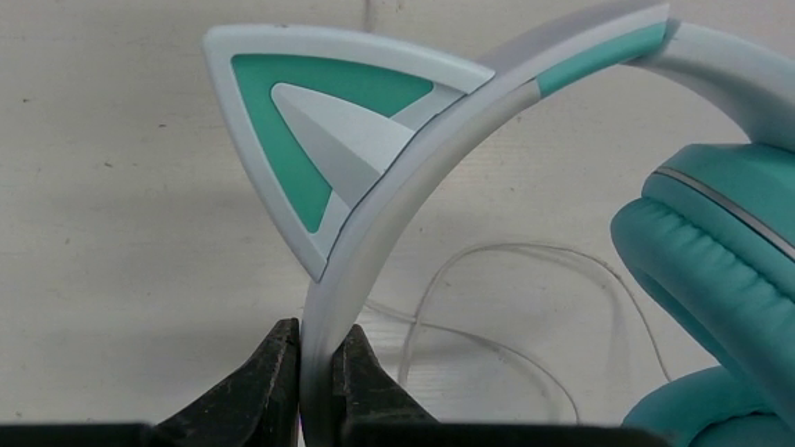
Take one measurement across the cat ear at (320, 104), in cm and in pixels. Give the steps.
Real size: about 3.9 cm
Opposite edges: (229, 26), (390, 164)
Size in pixels = sqrt((390 - 229)^2 + (164 - 26)^2) = 212 px
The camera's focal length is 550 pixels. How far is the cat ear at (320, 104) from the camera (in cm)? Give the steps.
Distance from the camera = focal length * real size / size in pixels = 550 * 3.9 / 212 = 10.1 cm
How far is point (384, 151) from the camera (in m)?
0.106
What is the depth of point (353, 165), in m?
0.107
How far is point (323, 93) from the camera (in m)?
0.104
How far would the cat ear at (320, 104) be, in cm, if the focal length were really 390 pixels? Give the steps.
Distance from the camera = focal length * real size / size in pixels = 390 * 3.9 / 212 = 7.2 cm
